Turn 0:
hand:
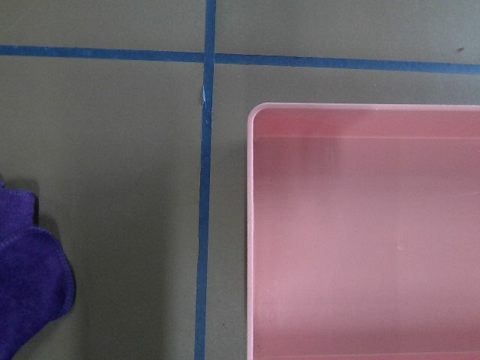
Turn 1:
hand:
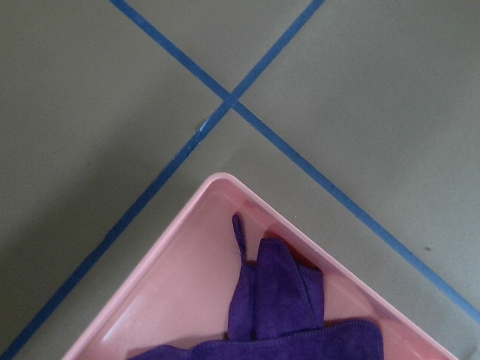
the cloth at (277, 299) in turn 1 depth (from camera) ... 337 millimeters
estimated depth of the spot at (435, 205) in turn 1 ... 372 millimeters
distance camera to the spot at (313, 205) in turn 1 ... 358 millimeters
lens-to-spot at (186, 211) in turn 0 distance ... 347 millimeters
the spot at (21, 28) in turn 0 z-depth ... 342 millimeters
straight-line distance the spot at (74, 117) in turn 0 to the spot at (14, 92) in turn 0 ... 64 millimeters
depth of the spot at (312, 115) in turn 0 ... 272 millimeters
